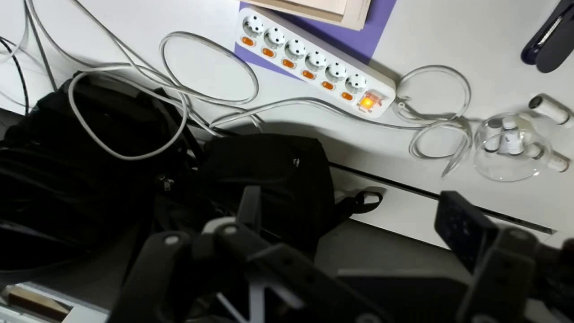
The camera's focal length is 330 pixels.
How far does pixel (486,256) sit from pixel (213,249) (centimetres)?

approx. 8.5 cm

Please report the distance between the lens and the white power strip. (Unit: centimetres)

approx. 57.5 cm

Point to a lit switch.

(367,103)

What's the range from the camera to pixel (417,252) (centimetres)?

approx. 86.5 cm

